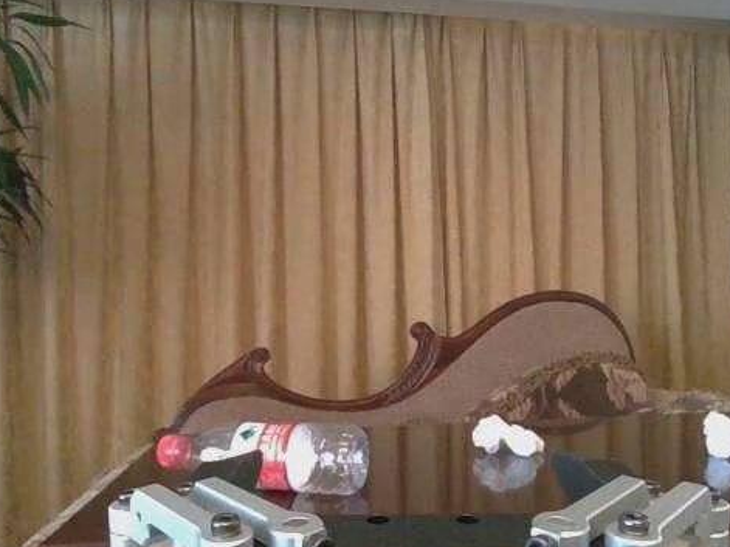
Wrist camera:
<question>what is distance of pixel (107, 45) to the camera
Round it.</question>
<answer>Around 260 cm.</answer>
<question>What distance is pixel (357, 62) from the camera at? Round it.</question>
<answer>It's roughly 275 cm from the lens.</answer>
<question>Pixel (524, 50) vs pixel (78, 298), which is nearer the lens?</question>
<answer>Closer: pixel (78, 298)</answer>
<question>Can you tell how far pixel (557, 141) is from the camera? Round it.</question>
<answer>288 cm from the camera.</answer>
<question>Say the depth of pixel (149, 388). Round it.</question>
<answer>Approximately 251 cm.</answer>
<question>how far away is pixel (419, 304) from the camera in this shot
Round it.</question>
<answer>Estimated at 263 cm.</answer>
